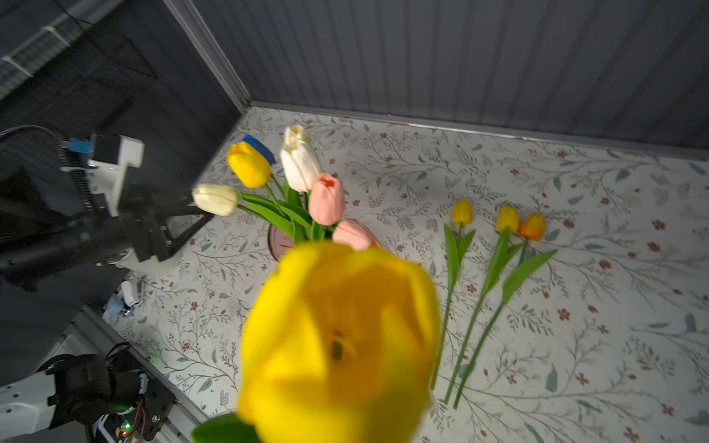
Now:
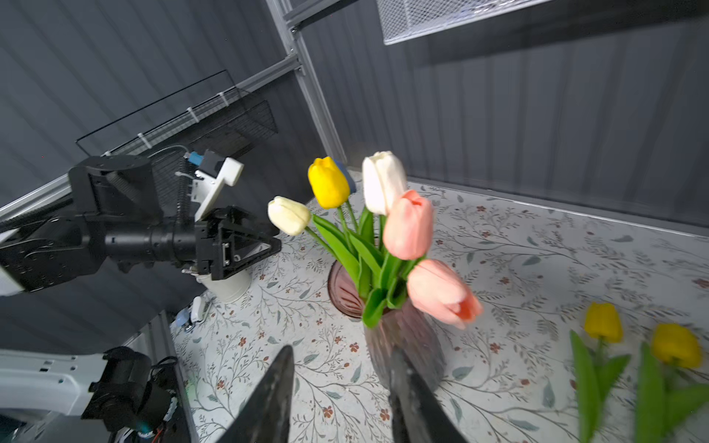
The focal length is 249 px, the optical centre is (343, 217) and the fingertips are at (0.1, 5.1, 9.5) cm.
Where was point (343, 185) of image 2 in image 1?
[264, 167]
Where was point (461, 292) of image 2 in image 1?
[367, 242]
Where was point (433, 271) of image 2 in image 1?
[349, 230]
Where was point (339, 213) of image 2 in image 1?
[266, 188]
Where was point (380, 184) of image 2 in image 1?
[298, 170]
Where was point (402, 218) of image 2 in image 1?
[321, 198]
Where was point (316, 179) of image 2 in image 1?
[237, 166]
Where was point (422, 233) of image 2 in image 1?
[337, 206]
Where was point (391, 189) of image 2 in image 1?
[308, 173]
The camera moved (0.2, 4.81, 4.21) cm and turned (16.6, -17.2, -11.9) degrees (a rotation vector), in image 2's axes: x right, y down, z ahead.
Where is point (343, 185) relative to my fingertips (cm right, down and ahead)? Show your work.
Same point in image 1: (264, 167)
Lens distortion: small
With the camera's turn undone = (264, 167) rotated by (-16.6, 17.2, 11.9) degrees = (346, 234)
Parallax in y = 234 - 185 = 49 px
Pixels from centre = 234 - 217 = 17 px
Depth = (focal length × move down - pixels from centre × move ahead) / parallax = (249 × 4.81 - 17 × 4.21) / 49 = (1197.69 - 71.57) / 49 = 1126.12 / 49 = 23.0 cm
Right of the camera ≈ 0.0 cm
Down from the camera ≈ -2.8 cm
From the fingertips = (right, down, depth) - fingertips = (0.0, -2.8, 23.0) - (0.1, 5.1, 9.5) = (-0.1, -7.9, 13.5) cm
Between the fingers? no
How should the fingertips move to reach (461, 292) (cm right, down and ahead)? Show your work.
Same point in image 1: (367, 242)
Lens distortion: small
With the camera's turn undone = (367, 242) rotated by (-16.6, 17.2, 11.9) degrees = (437, 339)
Parallax in y = 339 - 292 = 47 px
Pixels from centre = 339 - 217 = 122 px
Depth = (focal length × move down - pixels from centre × move ahead) / parallax = (249 × 4.81 - 122 × 4.21) / 47 = (1197.69 - 513.62) / 47 = 684.07 / 47 = 14.6 cm
Right of the camera ≈ 7.0 cm
Down from the camera ≈ 4.1 cm
From the fingertips = (right, down, depth) - fingertips = (7.0, 4.1, 14.6) - (0.1, 5.1, 9.5) = (6.9, -1.0, 5.1) cm
Between the fingers? no
